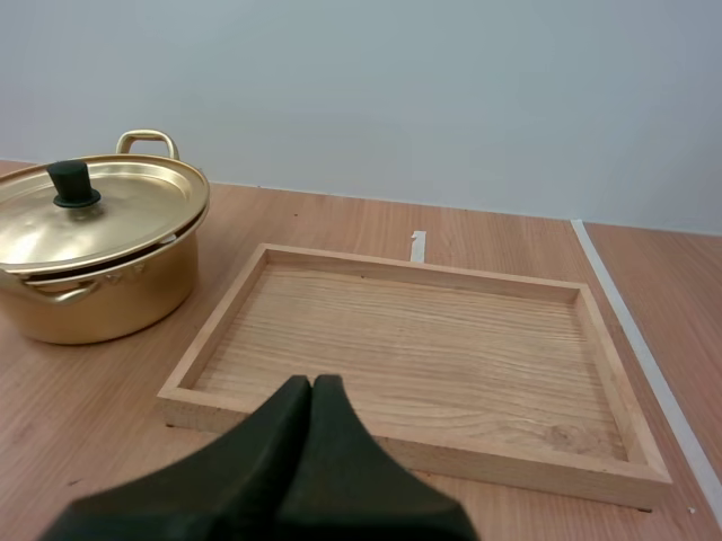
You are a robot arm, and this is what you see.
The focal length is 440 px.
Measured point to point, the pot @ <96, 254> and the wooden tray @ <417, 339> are 0.20 m apart.
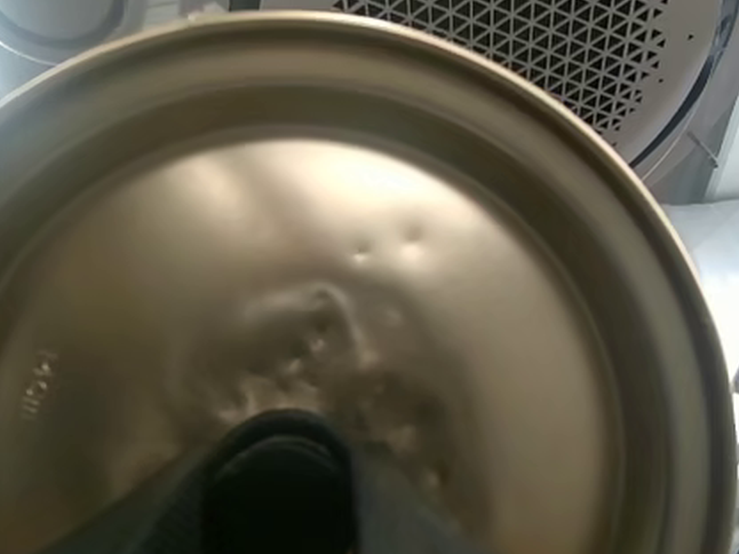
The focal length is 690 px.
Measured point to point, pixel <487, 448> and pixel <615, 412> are 0.03 m apart.
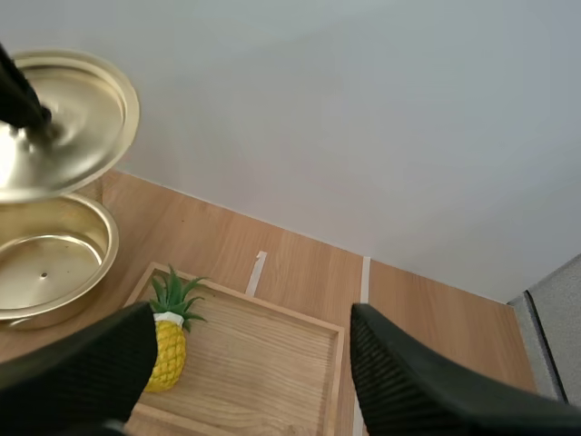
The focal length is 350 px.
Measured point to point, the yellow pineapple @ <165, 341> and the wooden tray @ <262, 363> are 0.12 m apart.
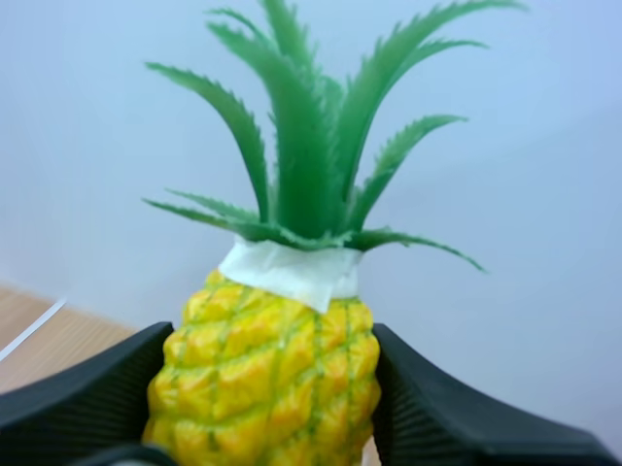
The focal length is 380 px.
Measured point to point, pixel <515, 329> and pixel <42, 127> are 0.46 m apart.
